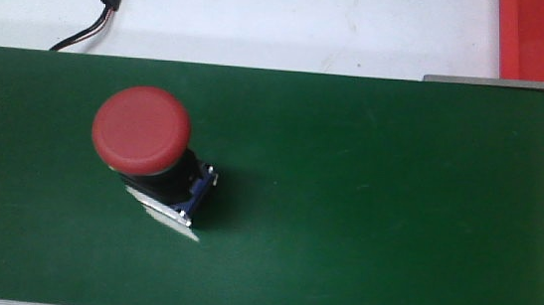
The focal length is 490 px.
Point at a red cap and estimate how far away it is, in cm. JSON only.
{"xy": [141, 129], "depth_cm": 18.7}
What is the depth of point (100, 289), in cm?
25.4
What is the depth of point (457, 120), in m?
0.281
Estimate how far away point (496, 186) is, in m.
0.268
